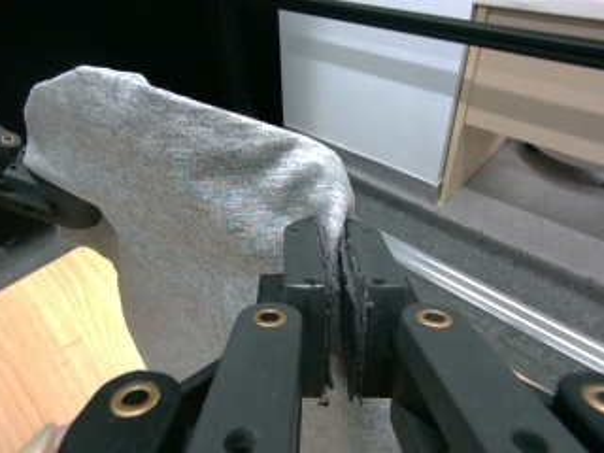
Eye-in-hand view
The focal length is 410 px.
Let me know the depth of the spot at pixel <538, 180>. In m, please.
About 1.568 m.

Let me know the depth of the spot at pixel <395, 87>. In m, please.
About 1.372 m.

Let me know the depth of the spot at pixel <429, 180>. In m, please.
About 1.482 m.

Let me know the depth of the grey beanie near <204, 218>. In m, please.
About 0.135 m.

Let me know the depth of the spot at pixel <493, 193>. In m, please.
About 1.523 m.

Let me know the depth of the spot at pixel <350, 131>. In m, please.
About 1.617 m.

